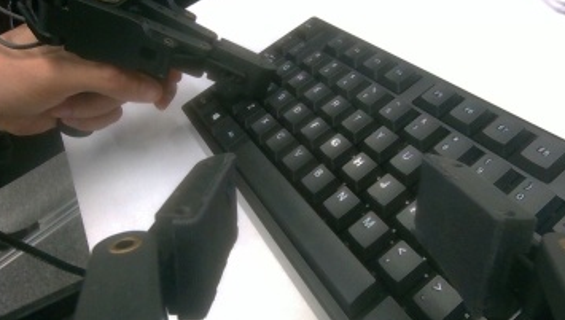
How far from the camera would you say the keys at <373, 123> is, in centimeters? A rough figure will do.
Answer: 19 cm
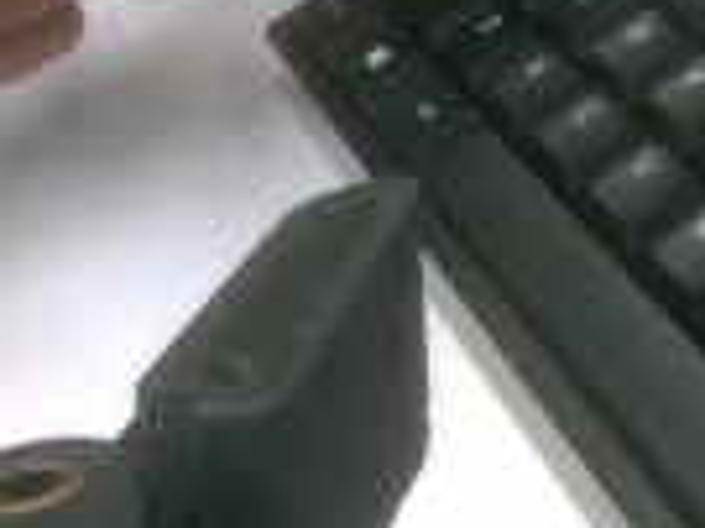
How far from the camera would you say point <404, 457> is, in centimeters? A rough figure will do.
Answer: 9 cm
